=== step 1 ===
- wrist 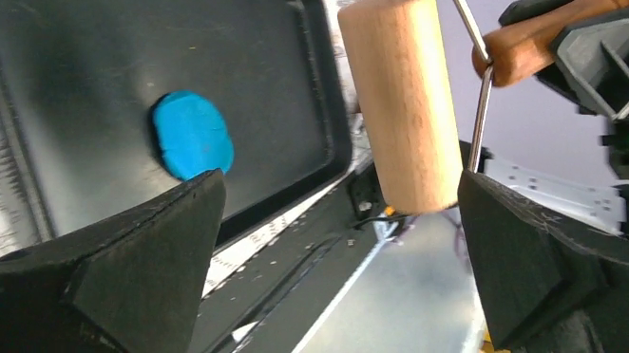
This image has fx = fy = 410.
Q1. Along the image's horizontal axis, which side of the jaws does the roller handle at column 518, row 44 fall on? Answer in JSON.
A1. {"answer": "right"}

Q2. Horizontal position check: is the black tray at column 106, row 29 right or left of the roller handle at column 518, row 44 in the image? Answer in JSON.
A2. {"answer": "left"}

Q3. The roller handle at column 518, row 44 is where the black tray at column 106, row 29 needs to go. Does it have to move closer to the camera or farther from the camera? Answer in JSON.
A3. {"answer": "closer"}

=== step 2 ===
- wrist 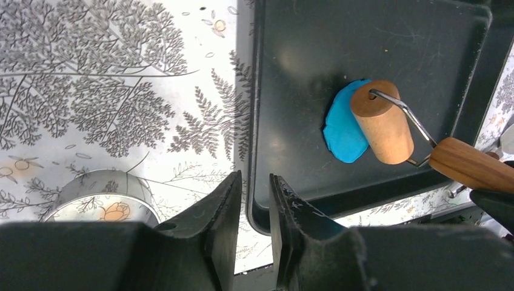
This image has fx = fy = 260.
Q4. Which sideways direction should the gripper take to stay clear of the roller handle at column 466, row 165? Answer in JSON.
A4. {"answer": "left"}

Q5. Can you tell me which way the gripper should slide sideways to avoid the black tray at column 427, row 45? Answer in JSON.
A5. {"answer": "left"}

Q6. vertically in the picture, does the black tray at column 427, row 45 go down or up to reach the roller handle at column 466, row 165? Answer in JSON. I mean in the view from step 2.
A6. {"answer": "down"}

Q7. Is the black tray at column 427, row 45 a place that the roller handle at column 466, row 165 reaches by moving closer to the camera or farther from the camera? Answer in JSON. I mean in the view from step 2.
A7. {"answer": "farther"}

